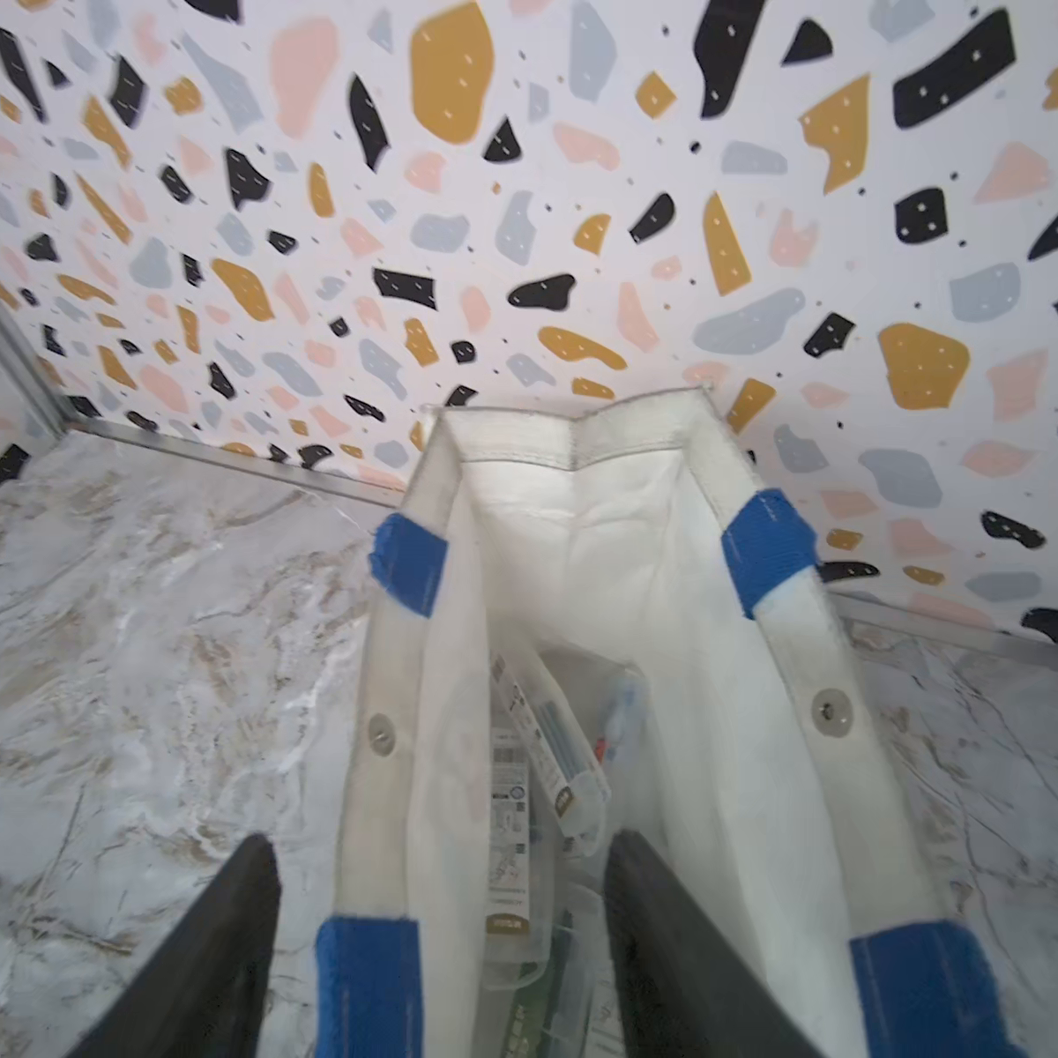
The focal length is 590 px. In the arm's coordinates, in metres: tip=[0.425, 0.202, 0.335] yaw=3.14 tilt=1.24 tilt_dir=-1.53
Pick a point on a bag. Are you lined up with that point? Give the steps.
Bag: pixel (606, 531)
Going straight down, the gripper lands: below the image
Error right in the image ≈ 0.073 m
Error up in the image ≈ 0.203 m
Image right, in the arm's axes = (cos(yaw), sin(yaw)) = (cos(3.14), sin(3.14)) = (-1.000, 0.002)
Image up, in the arm's axes = (-sin(yaw), cos(yaw)) = (-0.002, -1.000)
Move = error right × image right + error up × image up = 0.073 × (-1.000, 0.002) + 0.203 × (-0.002, -1.000) = (-0.073, -0.203) m
Goal = tip + move = (0.425, 0.202) + (-0.073, -0.203) = (0.352, -0.001) m
Length of the move = √((-0.073)² + (-0.203)²) = 0.216 m
Lined up (within 0.02 m)? 0.216 ≥ 0.02, so no
